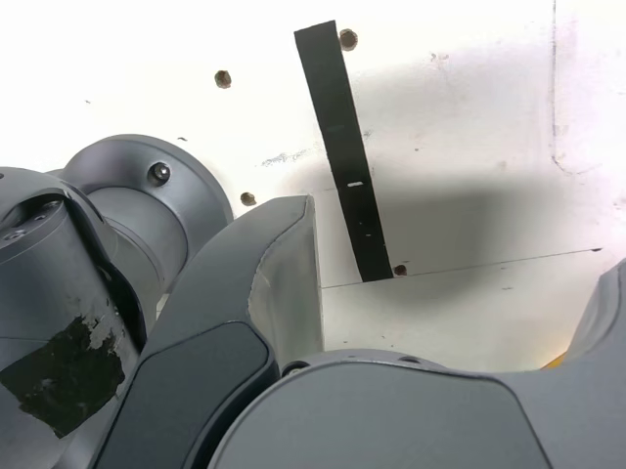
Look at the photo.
1. Check whether the strip seen at <316, 41> measures more than 0.03 meters from side to side. Write 1 for yes and 0 for no.
0
2. So how long's the strip seen at <316, 41> in m?
0.149 meters
3. What's the depth of the strip seen at <316, 41> in this frame in m?
0.178 meters
